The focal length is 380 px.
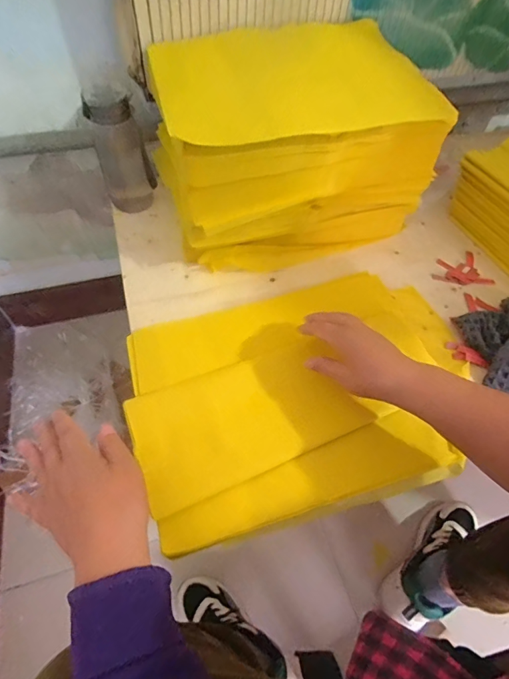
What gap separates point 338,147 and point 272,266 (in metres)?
0.199

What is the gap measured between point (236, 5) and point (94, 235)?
0.528 metres

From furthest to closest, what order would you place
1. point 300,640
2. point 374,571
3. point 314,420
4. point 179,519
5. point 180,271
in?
point 374,571 > point 300,640 > point 180,271 > point 314,420 > point 179,519

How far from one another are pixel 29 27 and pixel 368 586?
3.629 feet

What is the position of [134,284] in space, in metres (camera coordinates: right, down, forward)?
(-0.179, -0.082, 0.565)

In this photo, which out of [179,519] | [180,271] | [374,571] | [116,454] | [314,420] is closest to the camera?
[116,454]

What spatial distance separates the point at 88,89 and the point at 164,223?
207 millimetres

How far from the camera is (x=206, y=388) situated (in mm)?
438

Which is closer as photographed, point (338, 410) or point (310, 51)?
point (338, 410)

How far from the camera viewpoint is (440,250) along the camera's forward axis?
0.631 meters

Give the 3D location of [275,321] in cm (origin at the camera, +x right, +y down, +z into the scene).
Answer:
(2.8, -2.3, 50.0)

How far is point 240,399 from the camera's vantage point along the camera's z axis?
0.428 m

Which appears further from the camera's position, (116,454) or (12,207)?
(12,207)

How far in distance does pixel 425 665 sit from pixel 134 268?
0.554m

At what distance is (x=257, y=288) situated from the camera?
574mm

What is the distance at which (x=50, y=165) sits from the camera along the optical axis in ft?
2.401

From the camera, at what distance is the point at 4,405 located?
83.6 centimetres

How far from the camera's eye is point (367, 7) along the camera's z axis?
621 millimetres

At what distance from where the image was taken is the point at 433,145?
507 millimetres

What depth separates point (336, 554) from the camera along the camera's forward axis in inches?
28.36

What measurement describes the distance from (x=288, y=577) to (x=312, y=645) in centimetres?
10.6

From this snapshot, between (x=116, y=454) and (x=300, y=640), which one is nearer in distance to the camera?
(x=116, y=454)

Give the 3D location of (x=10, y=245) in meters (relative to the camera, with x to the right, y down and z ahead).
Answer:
(-0.538, -0.206, 0.838)
